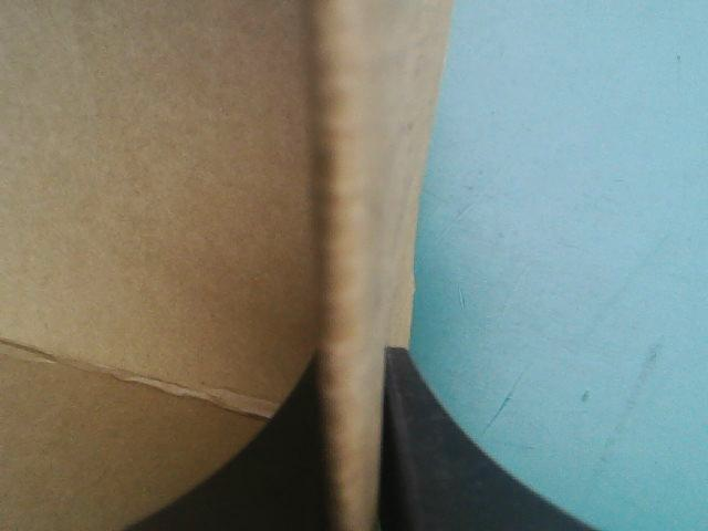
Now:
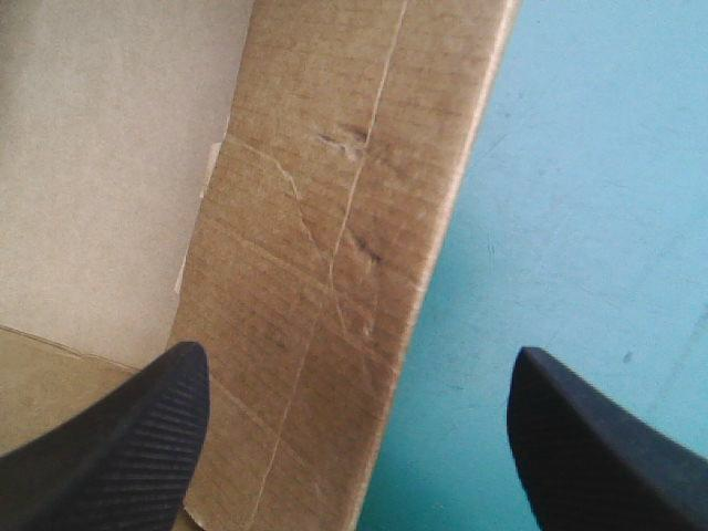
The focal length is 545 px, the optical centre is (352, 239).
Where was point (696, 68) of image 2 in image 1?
[627, 147]
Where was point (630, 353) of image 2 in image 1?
[587, 392]
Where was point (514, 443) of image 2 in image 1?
on the gripper
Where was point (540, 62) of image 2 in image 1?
[495, 144]
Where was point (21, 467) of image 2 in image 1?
on the gripper
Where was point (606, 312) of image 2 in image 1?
[564, 356]
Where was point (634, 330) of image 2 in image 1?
[589, 371]
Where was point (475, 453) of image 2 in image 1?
hidden
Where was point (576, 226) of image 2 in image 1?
[534, 280]
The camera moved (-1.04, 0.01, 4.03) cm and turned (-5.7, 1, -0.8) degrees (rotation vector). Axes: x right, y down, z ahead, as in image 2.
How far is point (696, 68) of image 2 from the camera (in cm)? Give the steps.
Match in image 1: (627, 147)
Lens distortion: small
Without the rotation = (627, 147) rotated by (5.7, -1, 0.8) degrees = (623, 95)
Disparity in x = 623 - 696 = -73 px
Pixels from centre = 623 - 352 = 271 px
Depth = (focal length · move right - pixels from centre · move ahead) / disparity = (545 · (-1.04) - 271 · 4.03) / (-73) = (-566.8 - 1092.13) / (-73) = -1658.93 / (-73) = 22.7 cm
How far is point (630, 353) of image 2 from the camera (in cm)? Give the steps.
Match in image 1: (587, 392)
Lens distortion: small
Without the rotation = (587, 392) rotated by (5.7, -1, 0.8) degrees = (569, 337)
Disparity in x = 569 - 630 = -61 px
Pixels from centre = 569 - 352 = 217 px
Depth = (focal length · move right - pixels from centre · move ahead) / disparity = (545 · (-1.04) - 217 · 4.03) / (-61) = (-566.8 - 874.51) / (-61) = -1441.31 / (-61) = 23.6 cm
